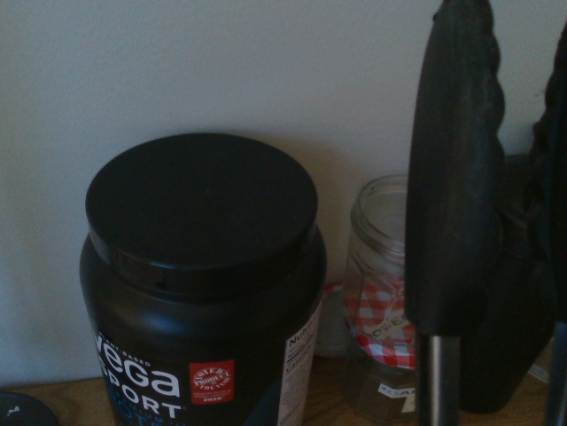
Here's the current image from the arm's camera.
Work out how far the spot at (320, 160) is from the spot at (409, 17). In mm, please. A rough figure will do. about 100 mm
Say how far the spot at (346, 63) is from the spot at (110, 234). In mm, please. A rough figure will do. about 165 mm
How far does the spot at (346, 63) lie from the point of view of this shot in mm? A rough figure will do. about 309 mm
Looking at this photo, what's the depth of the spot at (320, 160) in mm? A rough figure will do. about 347 mm
